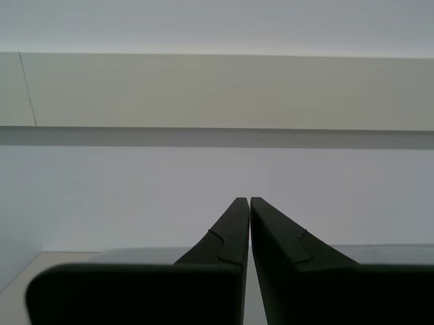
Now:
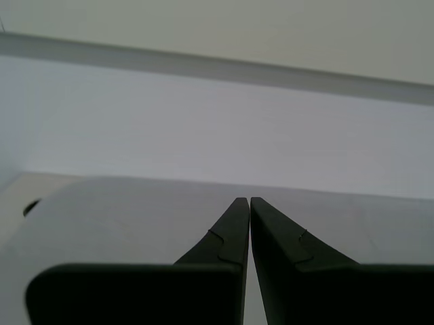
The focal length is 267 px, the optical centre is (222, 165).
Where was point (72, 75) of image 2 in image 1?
[92, 152]
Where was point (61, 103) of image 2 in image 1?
[82, 178]
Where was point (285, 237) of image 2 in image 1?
on the gripper
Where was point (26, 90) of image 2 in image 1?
[51, 169]
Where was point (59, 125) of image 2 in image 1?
[80, 198]
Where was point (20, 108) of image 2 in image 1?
[45, 186]
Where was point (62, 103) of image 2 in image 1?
[83, 178]
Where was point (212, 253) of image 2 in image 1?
on the gripper
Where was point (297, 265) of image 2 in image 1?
on the gripper
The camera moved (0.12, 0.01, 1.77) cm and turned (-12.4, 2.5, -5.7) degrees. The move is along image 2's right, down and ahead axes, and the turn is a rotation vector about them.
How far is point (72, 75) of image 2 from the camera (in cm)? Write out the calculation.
In image 1: (92, 152)
Lens distortion: small
Without the rotation = (92, 152) rotated by (12.4, -2.5, 5.7) degrees = (77, 77)
Disparity in x = 77 − 72 = 5 px, too small to triangulate
Estimated depth ≈ 46.4 cm
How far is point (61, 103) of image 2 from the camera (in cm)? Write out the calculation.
In image 1: (82, 178)
Lens distortion: small
Without the rotation = (82, 178) rotated by (12.4, -2.5, 5.7) degrees = (66, 104)
Disparity in x = 66 − 61 = 5 px, too small to triangulate
Estimated depth ≈ 48.9 cm
